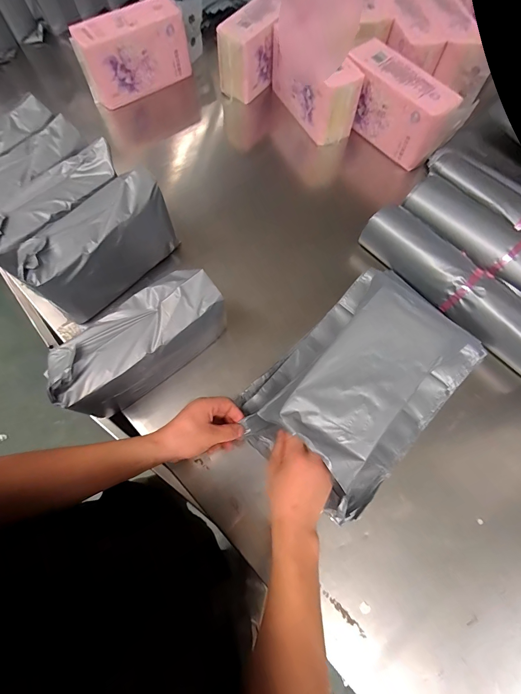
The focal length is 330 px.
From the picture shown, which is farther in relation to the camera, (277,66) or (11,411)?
(11,411)

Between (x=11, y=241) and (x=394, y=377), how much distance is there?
609 millimetres

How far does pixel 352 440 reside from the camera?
43.1 cm

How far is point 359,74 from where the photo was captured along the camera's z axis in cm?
67.0

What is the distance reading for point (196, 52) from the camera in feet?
2.870

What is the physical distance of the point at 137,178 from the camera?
0.507 metres

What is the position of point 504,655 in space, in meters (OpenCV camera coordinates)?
(0.514, 0.650, 0.685)

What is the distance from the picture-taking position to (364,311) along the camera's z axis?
1.617 feet

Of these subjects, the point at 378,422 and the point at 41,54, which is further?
the point at 41,54

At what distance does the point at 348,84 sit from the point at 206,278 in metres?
0.545

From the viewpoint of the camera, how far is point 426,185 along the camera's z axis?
63.6 centimetres

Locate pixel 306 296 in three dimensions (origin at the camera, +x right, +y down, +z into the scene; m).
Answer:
(0.096, -0.105, 0.680)

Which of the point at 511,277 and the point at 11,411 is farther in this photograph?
the point at 11,411

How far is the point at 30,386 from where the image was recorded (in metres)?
1.410

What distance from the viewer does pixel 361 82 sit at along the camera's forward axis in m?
0.681

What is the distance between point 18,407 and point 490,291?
1.722 metres

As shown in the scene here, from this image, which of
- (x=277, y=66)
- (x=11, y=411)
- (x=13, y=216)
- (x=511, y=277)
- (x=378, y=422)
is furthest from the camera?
(x=11, y=411)

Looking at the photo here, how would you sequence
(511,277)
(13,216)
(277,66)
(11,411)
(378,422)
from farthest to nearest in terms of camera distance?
1. (11,411)
2. (277,66)
3. (511,277)
4. (13,216)
5. (378,422)

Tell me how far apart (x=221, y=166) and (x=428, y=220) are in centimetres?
59.7

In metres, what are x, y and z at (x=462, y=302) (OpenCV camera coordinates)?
(0.355, -0.077, 0.570)

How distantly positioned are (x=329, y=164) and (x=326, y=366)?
61.6 cm

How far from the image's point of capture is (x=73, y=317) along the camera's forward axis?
0.556 metres

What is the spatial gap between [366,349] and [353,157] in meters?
0.603
